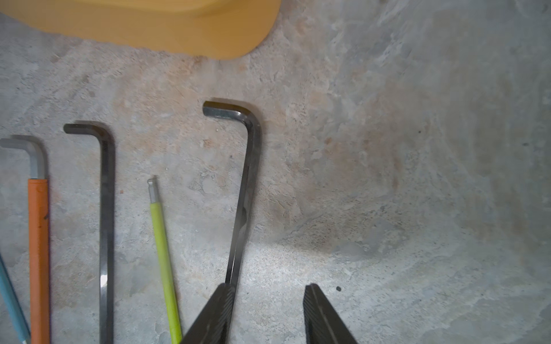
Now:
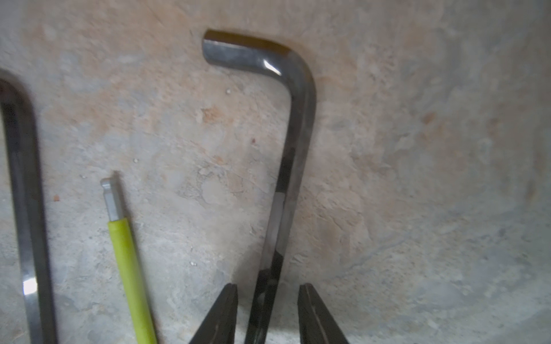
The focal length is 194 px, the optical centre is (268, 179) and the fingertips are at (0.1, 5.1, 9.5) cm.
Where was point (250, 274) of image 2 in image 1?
[229, 236]
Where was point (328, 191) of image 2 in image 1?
[274, 184]
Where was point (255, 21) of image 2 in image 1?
[230, 94]
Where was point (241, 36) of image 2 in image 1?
[221, 103]
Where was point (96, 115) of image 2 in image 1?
[147, 144]
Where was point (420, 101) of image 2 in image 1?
[322, 131]
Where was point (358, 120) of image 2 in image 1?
[288, 143]
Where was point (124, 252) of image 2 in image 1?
[157, 221]
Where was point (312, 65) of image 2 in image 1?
[260, 115]
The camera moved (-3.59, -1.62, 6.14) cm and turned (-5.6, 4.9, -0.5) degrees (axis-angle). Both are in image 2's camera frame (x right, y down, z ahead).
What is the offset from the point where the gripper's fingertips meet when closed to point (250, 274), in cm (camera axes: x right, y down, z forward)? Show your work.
Match in image 1: (229, 236)
Lens distortion: small
Without the rotation = (229, 236) rotated by (5.6, -4.9, 0.5) degrees = (212, 216)
Shift in y = 216 - 274 = -58 px
Pixels from centre = 216 - 179 = 37 px
Depth = (focal length * move down - pixels from centre * move ahead) / shift = (194 * (-1.62) - 37 * 6.14) / (-58) = (-314.28 - 227.18) / (-58) = -541.46 / (-58) = 9.3 cm
Right of the camera ≈ -0.9 cm
Down from the camera ≈ 4.2 cm
Offset = (right, down, depth) - fingertips = (-0.9, 4.2, 9.3) - (0.1, 5.1, 9.5) = (-1.0, -0.9, -0.2) cm
Between the fingers? yes
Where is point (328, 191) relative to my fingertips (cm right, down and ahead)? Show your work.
Match in image 1: (274, 184)
Lens distortion: small
Without the rotation = (274, 184) rotated by (5.6, -4.9, 0.5) degrees = (257, 165)
Shift in x = 257 - 328 = -71 px
Pixels from centre = 257 - 268 = -11 px
Depth = (focal length * move right - pixels from centre * move ahead) / shift = (194 * (-3.59) - (-11) * 6.14) / (-71) = (-696.46 - (-67.54)) / (-71) = -628.92 / (-71) = 8.9 cm
Right of the camera = (x - centre x) * depth / focal length = (328 - 268) * 8.9 / 194 = 2.8 cm
Down from the camera = (y - centre y) * depth / focal length = (191 - 179) * 8.9 / 194 = 0.6 cm
Offset = (right, down, depth) - fingertips = (2.8, 0.6, 8.9) - (0.1, 5.1, 9.5) = (2.7, -4.5, -0.6) cm
Between the fingers? no
